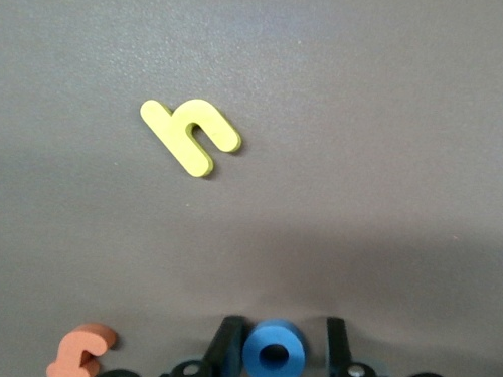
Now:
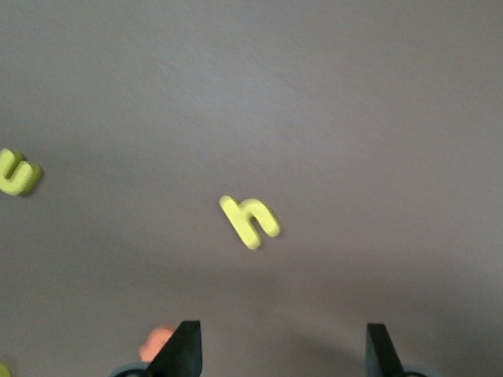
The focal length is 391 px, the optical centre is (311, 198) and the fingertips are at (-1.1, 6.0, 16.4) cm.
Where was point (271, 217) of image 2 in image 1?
[225, 124]
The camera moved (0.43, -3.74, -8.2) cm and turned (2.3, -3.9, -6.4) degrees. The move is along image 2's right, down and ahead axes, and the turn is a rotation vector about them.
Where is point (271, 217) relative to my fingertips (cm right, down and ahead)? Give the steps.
Match in image 1: (225, 124)
Lens distortion: small
Corrected for the turn = (225, 124) rotated by (-2.3, 3.9, 6.4) degrees = (261, 133)
Shift in y = 133 - 217 = -84 px
Pixels from centre = 133 - 198 = -65 px
Depth = (focal length * move down - pixels from centre * move ahead) / shift = (391 * (-3.74) - (-65) * (-8.2)) / (-84) = (-1462.34 - 533) / (-84) = -1995.34 / (-84) = 23.8 cm
Right of the camera = (x - centre x) * depth / focal length = (271 - 311) * 23.8 / 391 = -2.4 cm
Down from the camera = (y - centre y) * depth / focal length = (217 - 198) * 23.8 / 391 = 1.2 cm
From the fingertips = (right, down, depth) - fingertips = (-2.4, 1.2, 23.8) - (-1.1, 6.0, 16.4) = (-1.3, -4.8, 7.4) cm
Between the fingers? no
